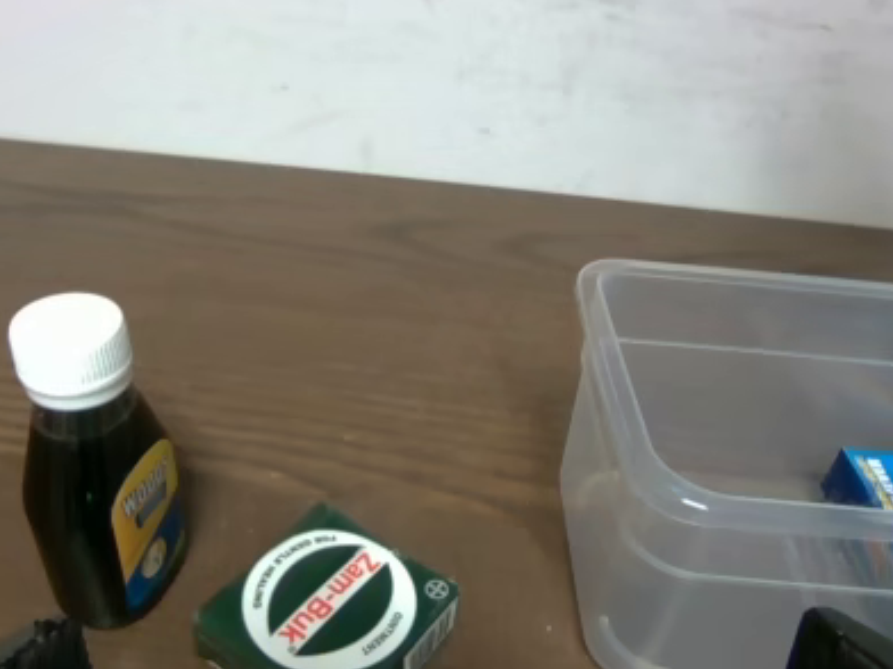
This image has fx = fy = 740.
Input: After spinning the image half a turn, is the container at 759,369 on the left-hand side?
1. yes 2. no
Output: 1
Input: From the camera's view, if the gripper moved a little rightward, would the space between it and the white cap at 64,333 get larger or smaller?
1. smaller 2. larger
Output: 2
